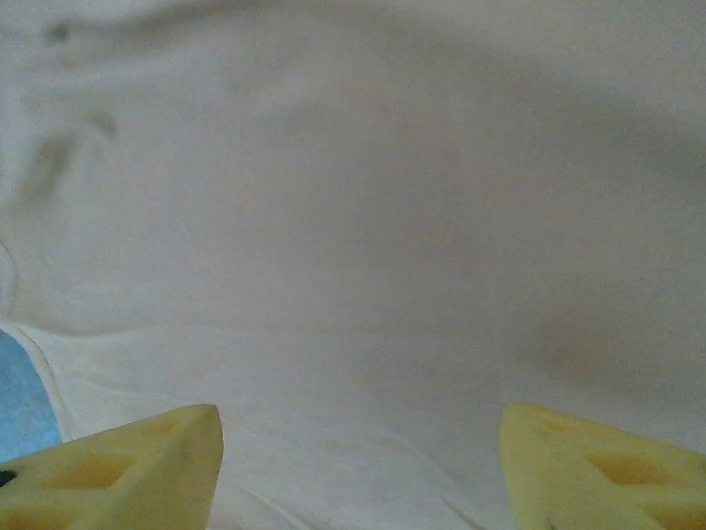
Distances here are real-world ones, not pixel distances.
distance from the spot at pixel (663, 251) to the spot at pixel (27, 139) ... 0.21 m.
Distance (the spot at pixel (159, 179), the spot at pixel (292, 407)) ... 0.09 m.
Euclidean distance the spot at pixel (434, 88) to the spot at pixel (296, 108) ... 0.04 m.
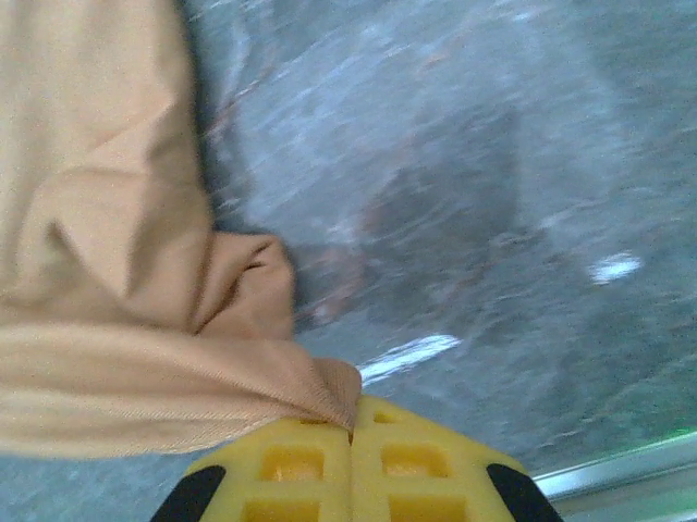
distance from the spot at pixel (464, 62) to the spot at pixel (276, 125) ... 0.06 m.
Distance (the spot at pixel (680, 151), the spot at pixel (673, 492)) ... 0.10 m.
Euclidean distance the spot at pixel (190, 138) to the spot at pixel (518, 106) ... 0.09 m.
